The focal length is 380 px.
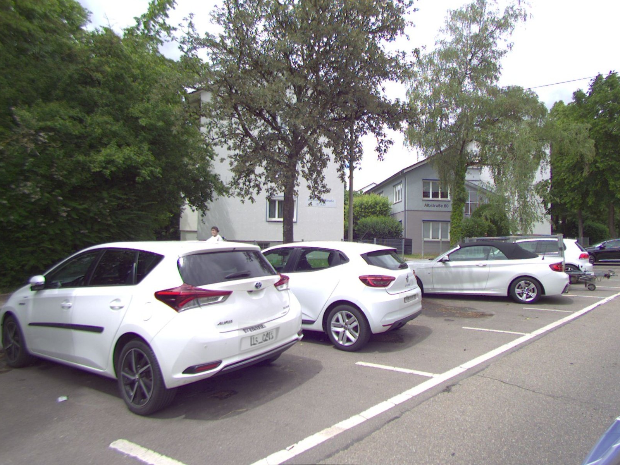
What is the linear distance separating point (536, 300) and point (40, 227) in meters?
12.8

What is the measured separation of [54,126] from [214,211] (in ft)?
41.4

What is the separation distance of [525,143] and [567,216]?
40.0m

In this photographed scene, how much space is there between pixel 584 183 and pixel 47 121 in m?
37.1

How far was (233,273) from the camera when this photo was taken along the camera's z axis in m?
3.61

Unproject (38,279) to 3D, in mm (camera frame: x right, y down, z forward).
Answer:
(-3054, 502, 4418)

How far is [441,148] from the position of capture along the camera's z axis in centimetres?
2480

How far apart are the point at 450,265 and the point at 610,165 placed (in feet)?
96.1

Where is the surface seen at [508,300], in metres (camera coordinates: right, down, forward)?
(4.69, 1.54, 8.97)

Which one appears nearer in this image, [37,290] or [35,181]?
[37,290]

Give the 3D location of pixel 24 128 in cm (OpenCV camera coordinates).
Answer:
(-720, -253, 991)

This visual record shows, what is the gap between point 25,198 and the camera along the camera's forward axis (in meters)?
10.5

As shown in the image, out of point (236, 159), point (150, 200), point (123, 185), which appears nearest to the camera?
point (236, 159)

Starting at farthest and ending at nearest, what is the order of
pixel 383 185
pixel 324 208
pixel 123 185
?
pixel 383 185 → pixel 324 208 → pixel 123 185

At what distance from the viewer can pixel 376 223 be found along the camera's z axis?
28.8 meters

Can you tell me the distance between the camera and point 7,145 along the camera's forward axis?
11105 mm

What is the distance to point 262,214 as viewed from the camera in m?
23.3

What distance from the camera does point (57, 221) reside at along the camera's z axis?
432 inches

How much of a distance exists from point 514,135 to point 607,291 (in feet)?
48.7

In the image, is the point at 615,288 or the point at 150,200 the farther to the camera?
the point at 150,200

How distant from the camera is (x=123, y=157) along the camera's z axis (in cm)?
1069

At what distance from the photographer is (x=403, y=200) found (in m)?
33.3

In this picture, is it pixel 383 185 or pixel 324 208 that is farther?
pixel 383 185
